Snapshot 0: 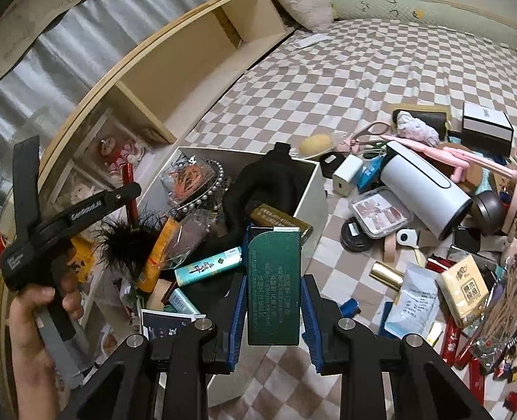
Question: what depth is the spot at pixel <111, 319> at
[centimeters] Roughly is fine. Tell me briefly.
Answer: I'd estimate 26 cm.

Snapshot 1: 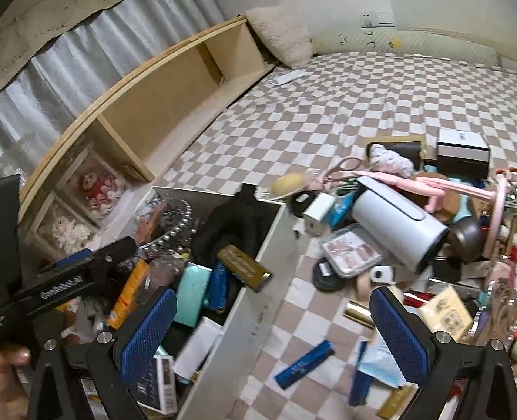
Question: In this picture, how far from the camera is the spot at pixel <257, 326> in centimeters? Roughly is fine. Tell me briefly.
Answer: It's roughly 23 cm from the lens.

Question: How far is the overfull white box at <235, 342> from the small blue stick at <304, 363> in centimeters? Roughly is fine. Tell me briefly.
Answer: Somewhere around 9 cm.

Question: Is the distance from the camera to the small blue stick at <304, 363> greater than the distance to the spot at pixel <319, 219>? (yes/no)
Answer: no

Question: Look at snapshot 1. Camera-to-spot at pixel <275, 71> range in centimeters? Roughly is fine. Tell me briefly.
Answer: Estimated at 86 cm.

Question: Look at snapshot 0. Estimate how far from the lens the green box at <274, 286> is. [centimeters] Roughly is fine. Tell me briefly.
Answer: Roughly 11 cm from the viewpoint.

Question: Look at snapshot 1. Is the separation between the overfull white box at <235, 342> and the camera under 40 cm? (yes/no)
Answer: yes

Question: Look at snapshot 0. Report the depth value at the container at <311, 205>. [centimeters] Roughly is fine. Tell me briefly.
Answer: Estimated at 26 cm.

